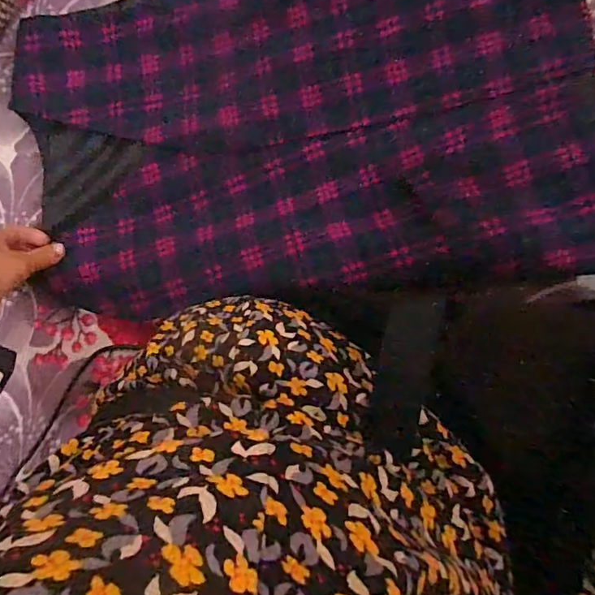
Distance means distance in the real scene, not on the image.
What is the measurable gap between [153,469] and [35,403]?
1.353 feet

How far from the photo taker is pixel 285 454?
0.22 metres

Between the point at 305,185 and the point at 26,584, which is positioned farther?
the point at 305,185

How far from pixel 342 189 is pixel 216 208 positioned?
0.425 feet

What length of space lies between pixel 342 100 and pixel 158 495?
1.364ft

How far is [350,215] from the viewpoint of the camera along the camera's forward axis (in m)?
0.47

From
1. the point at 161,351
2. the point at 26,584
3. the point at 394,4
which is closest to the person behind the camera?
the point at 26,584

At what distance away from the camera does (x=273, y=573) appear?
0.587 ft

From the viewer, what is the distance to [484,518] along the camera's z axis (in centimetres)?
36.2

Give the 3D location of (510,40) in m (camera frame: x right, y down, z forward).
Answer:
(0.192, -0.239, 0.462)

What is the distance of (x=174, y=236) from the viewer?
503mm

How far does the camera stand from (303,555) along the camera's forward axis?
19.2cm

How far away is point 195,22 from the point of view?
0.51 m

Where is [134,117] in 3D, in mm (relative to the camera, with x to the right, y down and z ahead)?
(-183, -202, 519)

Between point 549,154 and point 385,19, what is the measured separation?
0.651 ft

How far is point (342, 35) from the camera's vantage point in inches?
18.97

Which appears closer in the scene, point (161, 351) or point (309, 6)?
point (161, 351)

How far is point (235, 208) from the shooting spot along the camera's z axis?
499 millimetres

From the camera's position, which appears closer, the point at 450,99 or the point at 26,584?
the point at 26,584

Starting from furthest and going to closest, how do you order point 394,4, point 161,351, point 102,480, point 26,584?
1. point 394,4
2. point 161,351
3. point 102,480
4. point 26,584

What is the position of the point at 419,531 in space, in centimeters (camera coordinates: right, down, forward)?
(5.5, 10.9, 26.0)

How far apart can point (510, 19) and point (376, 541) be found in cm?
46.0

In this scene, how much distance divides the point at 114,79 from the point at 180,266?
0.23m
